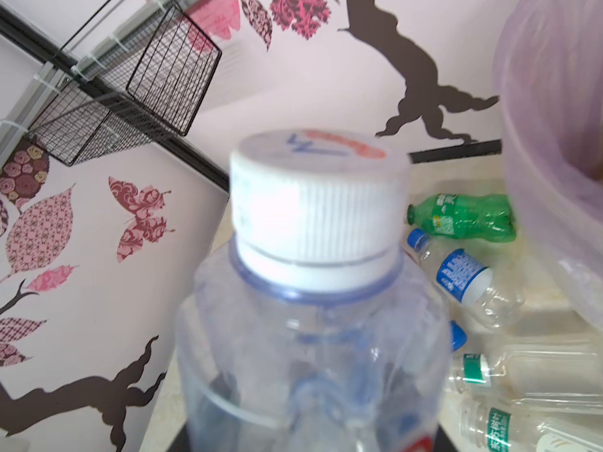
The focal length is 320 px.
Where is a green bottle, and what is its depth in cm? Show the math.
Pixel: (454, 216)
Endpoints: (461, 195), (461, 238)
Size in the image = 238 - 195 = 43 px
True size ≈ 5.7 cm
Depth = focal length * true size / size in the image = 320 * 5.7 / 43 = 42.4 cm
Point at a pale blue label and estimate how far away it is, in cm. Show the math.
Pixel: (461, 268)
Endpoints: (446, 289), (471, 256)
Size in the image = sqrt((471 - 446)^2 + (289 - 256)^2) = 41 px
True size ≈ 5.1 cm
Depth = focal length * true size / size in the image = 320 * 5.1 / 41 = 39.8 cm
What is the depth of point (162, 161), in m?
0.800
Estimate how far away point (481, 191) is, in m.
0.499
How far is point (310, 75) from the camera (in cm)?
54.6
